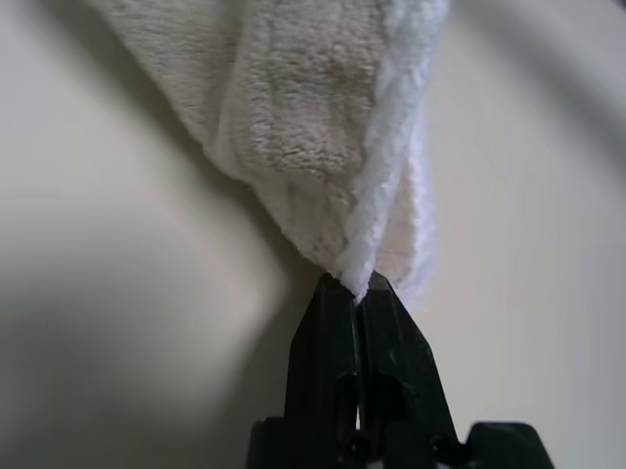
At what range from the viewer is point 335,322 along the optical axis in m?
0.089

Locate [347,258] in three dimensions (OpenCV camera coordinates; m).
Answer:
(0.009, 0.006, 0.102)

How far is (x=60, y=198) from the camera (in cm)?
11.1

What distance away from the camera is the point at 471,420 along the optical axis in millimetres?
139

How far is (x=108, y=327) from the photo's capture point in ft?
0.342

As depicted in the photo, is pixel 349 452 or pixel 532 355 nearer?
pixel 349 452

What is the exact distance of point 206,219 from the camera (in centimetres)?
12.9

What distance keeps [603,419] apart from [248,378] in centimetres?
15.8

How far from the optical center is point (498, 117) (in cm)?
24.9

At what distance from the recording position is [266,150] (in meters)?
0.101

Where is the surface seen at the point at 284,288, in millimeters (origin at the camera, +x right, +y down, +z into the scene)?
(-10, 18, 131)

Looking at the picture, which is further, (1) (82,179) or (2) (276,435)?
(1) (82,179)

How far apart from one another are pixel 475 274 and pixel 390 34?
0.397 feet

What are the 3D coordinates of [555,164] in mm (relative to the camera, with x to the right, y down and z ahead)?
(159, -48, 252)

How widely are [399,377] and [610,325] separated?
186 millimetres

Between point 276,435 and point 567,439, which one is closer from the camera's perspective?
point 276,435

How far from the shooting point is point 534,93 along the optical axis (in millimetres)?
290

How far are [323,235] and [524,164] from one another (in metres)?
0.185

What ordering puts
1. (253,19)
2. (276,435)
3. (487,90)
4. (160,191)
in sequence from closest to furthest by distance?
(276,435) < (253,19) < (160,191) < (487,90)

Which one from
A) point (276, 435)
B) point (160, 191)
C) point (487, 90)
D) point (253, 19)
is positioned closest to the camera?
point (276, 435)

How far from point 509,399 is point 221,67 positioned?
0.156 metres

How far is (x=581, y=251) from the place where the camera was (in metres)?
0.219

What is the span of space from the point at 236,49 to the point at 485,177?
16.0 cm
